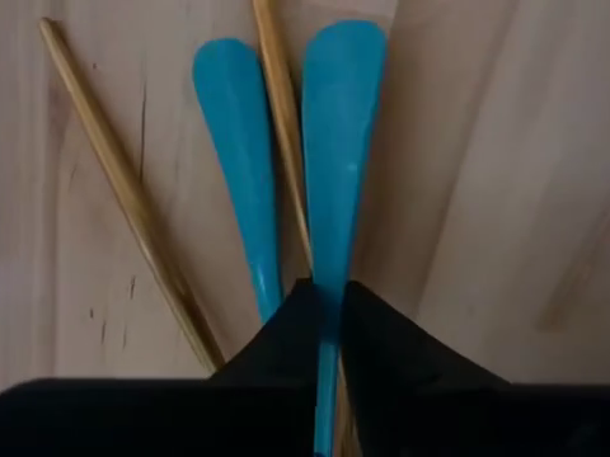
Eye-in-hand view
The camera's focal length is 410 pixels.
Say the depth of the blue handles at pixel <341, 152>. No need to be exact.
The camera sees the blue handles at pixel <341, 152> at a depth of 9 cm.
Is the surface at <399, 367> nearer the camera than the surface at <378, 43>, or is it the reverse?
Comparing the surface at <399, 367> and the surface at <378, 43>, the smaller distance from the camera belongs to the surface at <399, 367>.
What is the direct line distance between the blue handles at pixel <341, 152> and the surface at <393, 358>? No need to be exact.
Going straight from the blue handles at pixel <341, 152> to the surface at <393, 358> covers 5 cm.
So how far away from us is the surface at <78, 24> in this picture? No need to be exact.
Seen from the camera, the surface at <78, 24> lies at a depth of 10 cm.
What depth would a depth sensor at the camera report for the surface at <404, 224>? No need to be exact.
The surface at <404, 224> appears at a camera distance of 10 cm.
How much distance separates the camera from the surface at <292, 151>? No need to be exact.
The camera is separated from the surface at <292, 151> by 10 cm.
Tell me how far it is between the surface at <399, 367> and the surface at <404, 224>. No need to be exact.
distance from the surface at <399, 367> to the surface at <404, 224> is roughly 5 cm
